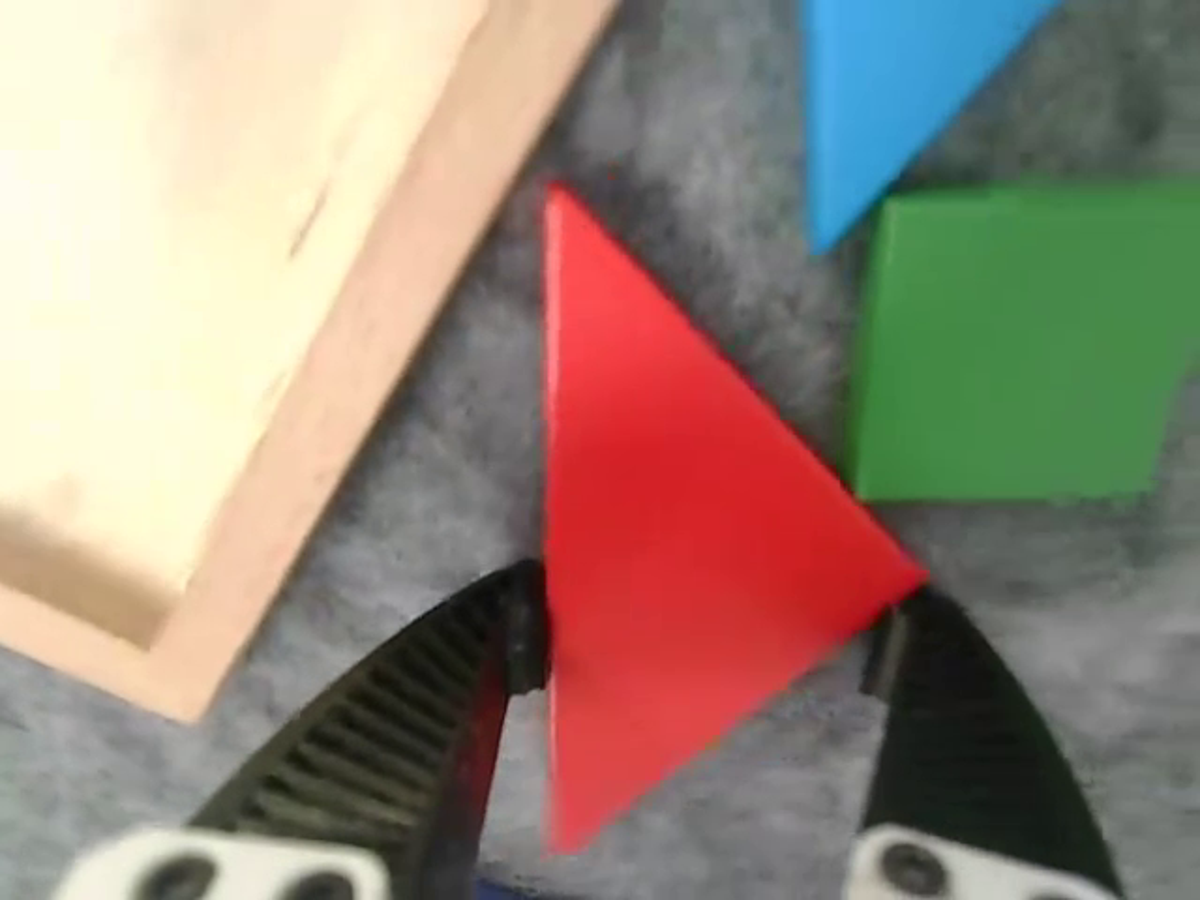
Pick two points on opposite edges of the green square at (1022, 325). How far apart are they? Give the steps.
True size ≈ 3.6 cm
Opposite edges: (1022, 184), (1022, 499)
Apparent size = 499 − 184 = 315 px
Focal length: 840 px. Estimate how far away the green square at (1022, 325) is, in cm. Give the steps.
Distance = focal length × true size / apparent size = 840 × 3.6 / 315 = 9.6 cm
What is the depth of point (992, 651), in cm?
10.2
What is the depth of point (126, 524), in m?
0.111
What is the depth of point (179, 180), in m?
0.092
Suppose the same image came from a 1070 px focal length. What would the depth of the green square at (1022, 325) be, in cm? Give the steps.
Distance = focal length × true size / apparent size = 1070 × 3.6 / 315 = 12.2 cm
